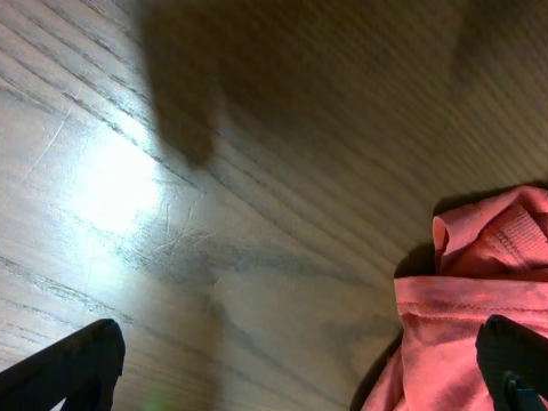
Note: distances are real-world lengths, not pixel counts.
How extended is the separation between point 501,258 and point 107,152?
169mm

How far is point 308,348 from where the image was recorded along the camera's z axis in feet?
0.64

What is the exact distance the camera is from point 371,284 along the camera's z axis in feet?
0.59

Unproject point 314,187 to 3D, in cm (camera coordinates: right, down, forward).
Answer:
(1.7, -0.7, 15.2)

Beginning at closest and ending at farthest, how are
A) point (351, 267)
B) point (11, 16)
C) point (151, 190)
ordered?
point (11, 16) → point (151, 190) → point (351, 267)

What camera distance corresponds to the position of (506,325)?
8.1 centimetres

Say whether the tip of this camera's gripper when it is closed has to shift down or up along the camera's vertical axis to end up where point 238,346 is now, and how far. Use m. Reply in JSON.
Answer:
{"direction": "down", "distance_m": 0.038}

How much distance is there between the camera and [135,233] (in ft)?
0.50

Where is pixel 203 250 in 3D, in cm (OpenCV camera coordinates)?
(-3.0, 1.9, 16.0)

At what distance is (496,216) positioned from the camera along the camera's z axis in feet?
0.53

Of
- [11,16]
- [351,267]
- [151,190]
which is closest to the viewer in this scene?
[11,16]

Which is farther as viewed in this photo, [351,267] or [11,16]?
[351,267]

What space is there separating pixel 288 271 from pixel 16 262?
0.362 feet

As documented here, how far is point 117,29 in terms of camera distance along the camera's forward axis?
11.9 cm

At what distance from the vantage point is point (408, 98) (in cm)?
13.8

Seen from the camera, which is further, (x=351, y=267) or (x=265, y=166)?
(x=351, y=267)

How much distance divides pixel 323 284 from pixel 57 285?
0.12 m

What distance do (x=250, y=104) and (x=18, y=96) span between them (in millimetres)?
75

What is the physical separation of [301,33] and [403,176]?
0.232ft

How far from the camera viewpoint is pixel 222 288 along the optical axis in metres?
0.17

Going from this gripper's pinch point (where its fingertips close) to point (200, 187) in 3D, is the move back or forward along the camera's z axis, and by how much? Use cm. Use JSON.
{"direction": "forward", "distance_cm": 5.2}

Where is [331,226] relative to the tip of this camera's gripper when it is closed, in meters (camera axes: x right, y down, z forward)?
(0.019, -0.025, 0.067)

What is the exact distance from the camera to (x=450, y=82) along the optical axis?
0.449ft

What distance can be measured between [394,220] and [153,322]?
0.12m

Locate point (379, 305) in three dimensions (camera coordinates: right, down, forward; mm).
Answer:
(55, 51, 187)

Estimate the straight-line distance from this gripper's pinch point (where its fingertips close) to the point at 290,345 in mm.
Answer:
106

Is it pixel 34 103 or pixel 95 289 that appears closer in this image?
pixel 34 103
